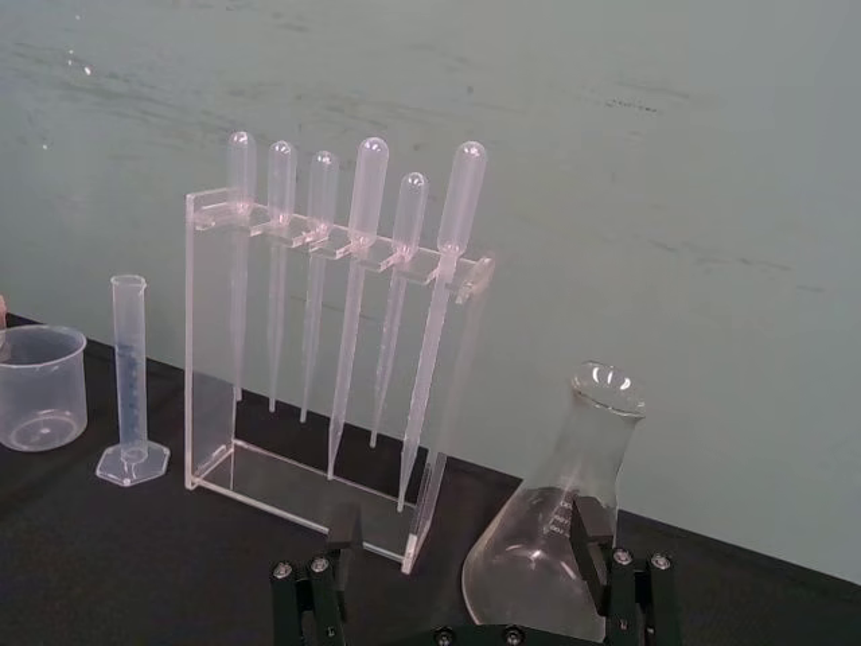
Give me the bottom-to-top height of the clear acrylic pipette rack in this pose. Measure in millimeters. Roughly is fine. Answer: about 184 mm
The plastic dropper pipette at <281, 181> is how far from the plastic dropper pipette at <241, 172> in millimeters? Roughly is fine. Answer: about 22 mm
